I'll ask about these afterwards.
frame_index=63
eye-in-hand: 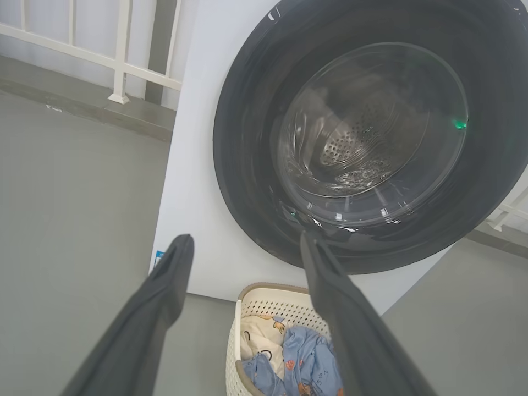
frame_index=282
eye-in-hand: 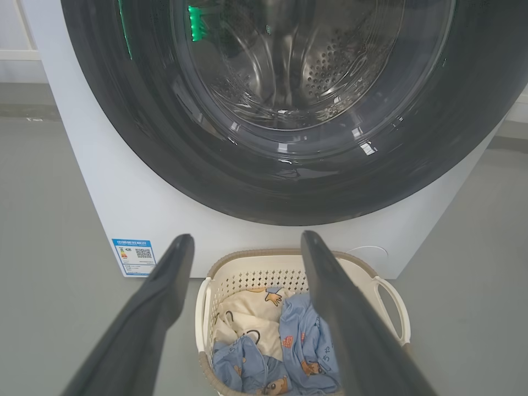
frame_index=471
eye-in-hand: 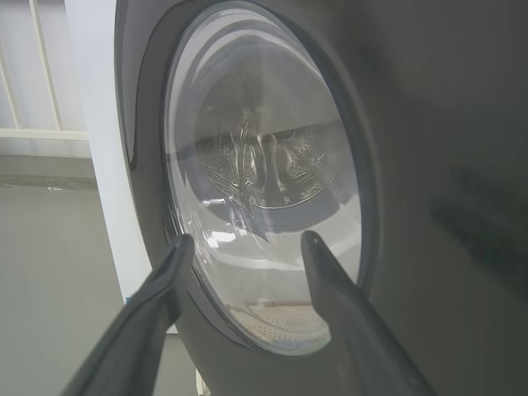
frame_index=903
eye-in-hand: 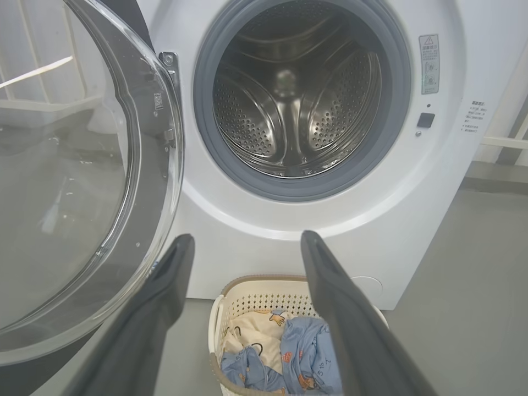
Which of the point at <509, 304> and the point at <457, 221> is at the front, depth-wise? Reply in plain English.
The point at <509, 304>, it seems.
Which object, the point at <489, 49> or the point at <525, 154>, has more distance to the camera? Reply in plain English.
I think the point at <525, 154>.
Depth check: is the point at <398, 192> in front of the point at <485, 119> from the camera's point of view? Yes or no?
No
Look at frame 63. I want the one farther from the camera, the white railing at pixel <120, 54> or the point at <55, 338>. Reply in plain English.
The white railing at pixel <120, 54>, it's more distant.
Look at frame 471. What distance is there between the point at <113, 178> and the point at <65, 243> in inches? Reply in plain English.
Around 25.0 in.
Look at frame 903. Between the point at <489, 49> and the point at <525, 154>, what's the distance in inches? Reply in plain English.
About 51.8 in, straight-line.
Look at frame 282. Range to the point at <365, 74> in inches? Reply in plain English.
About 13.8 in.
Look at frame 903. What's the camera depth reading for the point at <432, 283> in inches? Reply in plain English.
Somewhere near 29.2 in.
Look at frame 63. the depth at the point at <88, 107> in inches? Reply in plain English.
About 39.9 in from the camera.
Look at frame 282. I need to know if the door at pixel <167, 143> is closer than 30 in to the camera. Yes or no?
Yes
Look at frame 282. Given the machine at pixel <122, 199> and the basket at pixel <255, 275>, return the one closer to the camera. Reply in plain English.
Should be the machine.
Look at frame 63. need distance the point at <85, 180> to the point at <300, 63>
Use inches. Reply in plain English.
roughly 30.2 in
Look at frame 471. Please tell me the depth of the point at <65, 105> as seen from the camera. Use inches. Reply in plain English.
42.1 in from the camera.
